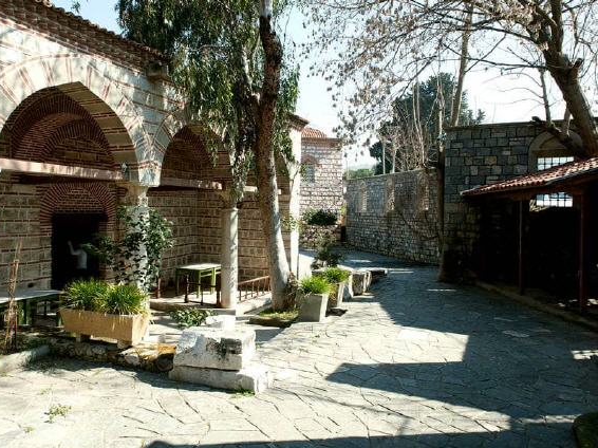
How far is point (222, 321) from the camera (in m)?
6.152
